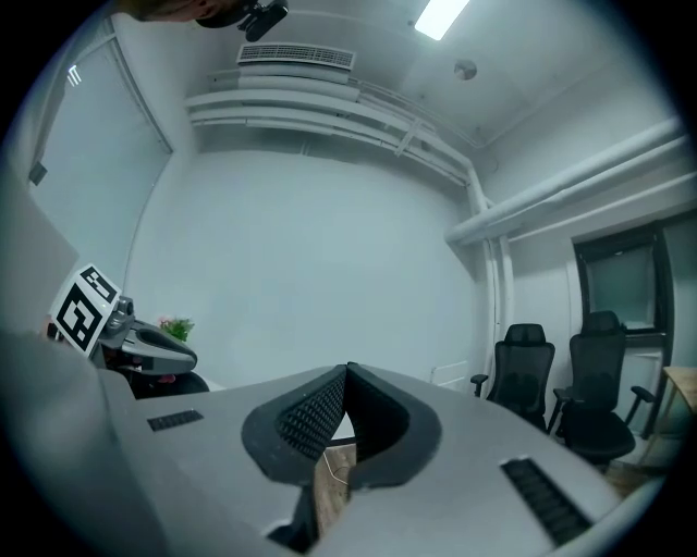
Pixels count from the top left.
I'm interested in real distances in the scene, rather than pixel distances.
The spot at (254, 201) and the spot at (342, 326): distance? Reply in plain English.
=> I'd say 1.28 metres.
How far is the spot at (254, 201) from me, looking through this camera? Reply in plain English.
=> 1.19 metres from the camera.
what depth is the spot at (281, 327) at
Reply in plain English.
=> Around 1.13 metres.
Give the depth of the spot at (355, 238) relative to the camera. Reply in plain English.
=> Somewhere near 1.39 metres.
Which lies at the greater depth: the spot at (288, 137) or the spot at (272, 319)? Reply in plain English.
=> The spot at (288, 137) sits farther back.
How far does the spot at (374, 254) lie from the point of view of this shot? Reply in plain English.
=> 1.42 metres.
